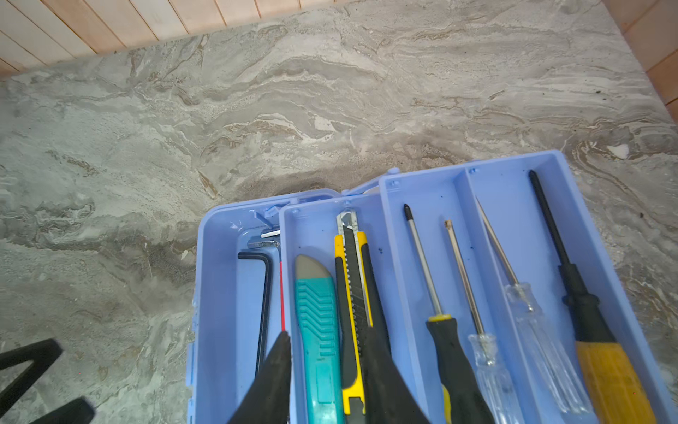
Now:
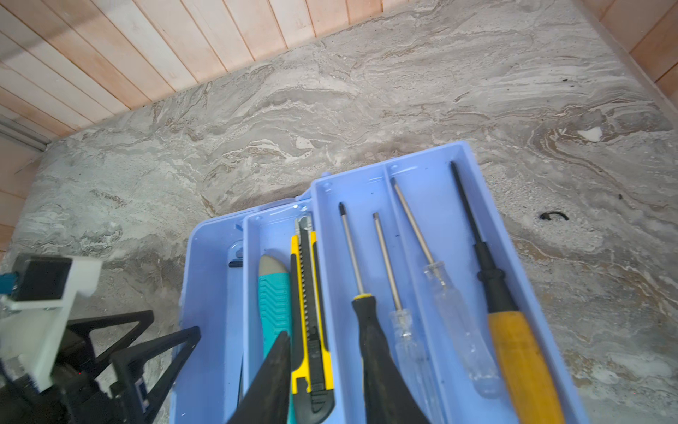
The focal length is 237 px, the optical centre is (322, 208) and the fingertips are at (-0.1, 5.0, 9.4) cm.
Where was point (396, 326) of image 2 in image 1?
[477, 351]
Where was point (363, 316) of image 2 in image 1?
[444, 341]
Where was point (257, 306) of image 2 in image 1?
[296, 314]
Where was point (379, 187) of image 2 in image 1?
[450, 190]
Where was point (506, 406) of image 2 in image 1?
out of view
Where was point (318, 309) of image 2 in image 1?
[371, 321]
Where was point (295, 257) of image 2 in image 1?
[340, 261]
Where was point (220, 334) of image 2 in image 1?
[232, 337]
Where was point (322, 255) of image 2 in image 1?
[389, 264]
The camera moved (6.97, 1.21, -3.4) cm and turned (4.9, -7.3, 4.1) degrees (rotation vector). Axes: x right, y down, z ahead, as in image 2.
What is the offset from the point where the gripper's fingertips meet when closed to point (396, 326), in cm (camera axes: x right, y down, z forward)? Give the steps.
Match in image 1: (477, 351)
Lens distortion: small
With the camera's turn undone = (477, 351) rotated by (-4.9, 7.3, -4.1) degrees = (549, 383)
Shift in x = 549 - 396 = 153 px
Pixels from centre = 549 - 322 = 227 px
Depth = (focal length * move right - pixels from centre * move ahead) / shift = (237 * 6.97 - 227 * (-3.4)) / 153 = (1651.89 - (-771.8)) / 153 = 2423.69 / 153 = 15.8 cm
Right of the camera ~ 4.9 cm
Down from the camera ~ 7.4 cm
From the fingertips = (right, down, depth) - fingertips = (4.9, 7.4, 15.8) - (-0.1, 5.0, 9.4) = (5.0, 2.4, 6.4) cm
Is that point where the fingertips would close? no
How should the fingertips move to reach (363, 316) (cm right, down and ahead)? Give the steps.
Match in image 1: (444, 341)
Lens distortion: small
With the camera's turn undone = (444, 341) rotated by (-4.9, 7.3, -4.1) degrees = (505, 370)
Shift in x = 505 - 363 = 142 px
Pixels from centre = 505 - 322 = 183 px
Depth = (focal length * move right - pixels from centre * move ahead) / shift = (237 * 6.97 - 183 * (-3.4)) / 142 = (1651.89 - (-622.2)) / 142 = 2274.09 / 142 = 16.0 cm
Right of the camera ~ 2.8 cm
Down from the camera ~ 6.8 cm
From the fingertips = (right, down, depth) - fingertips = (2.8, 6.8, 16.0) - (-0.1, 5.0, 9.4) = (2.9, 1.8, 6.6) cm
Is that point where the fingertips would close? no
